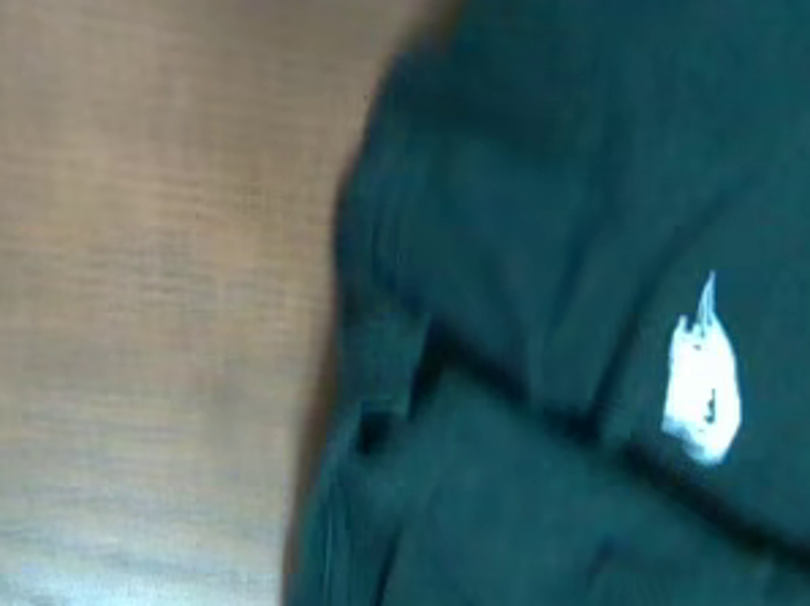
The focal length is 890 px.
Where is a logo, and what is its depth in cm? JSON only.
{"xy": [705, 406], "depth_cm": 27.1}
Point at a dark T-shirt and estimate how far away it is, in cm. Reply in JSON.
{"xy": [778, 485], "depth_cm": 27.7}
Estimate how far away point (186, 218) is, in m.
0.249
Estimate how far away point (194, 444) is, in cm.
25.1
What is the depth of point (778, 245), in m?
0.275
